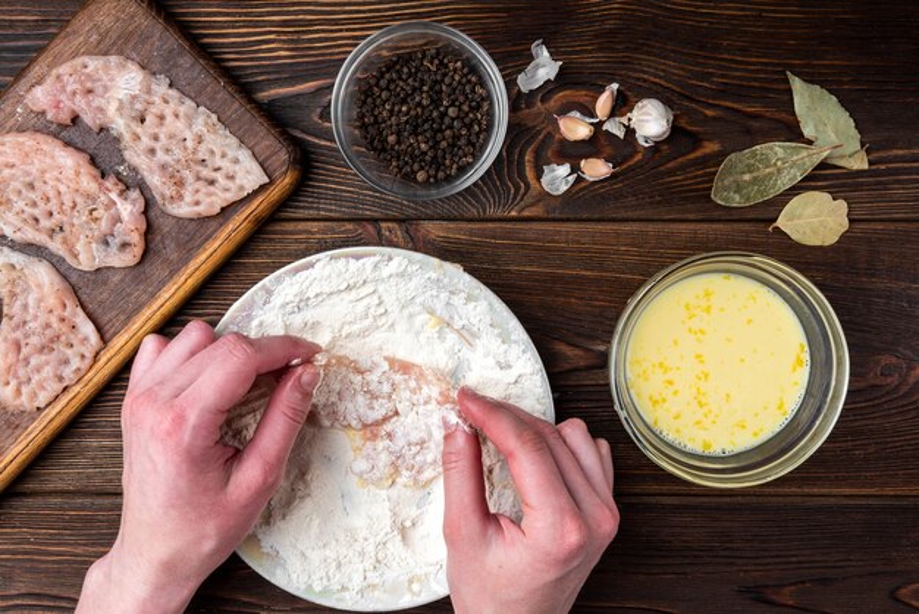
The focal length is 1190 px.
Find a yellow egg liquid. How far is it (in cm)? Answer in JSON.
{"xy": [717, 363], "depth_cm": 80.9}
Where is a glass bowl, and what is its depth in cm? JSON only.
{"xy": [812, 398], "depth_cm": 81.6}
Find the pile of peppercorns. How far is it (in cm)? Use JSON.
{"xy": [423, 115], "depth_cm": 82.9}
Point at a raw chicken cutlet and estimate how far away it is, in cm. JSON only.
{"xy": [154, 132], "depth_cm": 83.3}
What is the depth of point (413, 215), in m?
0.845
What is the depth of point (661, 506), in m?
0.859
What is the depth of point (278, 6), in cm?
84.1
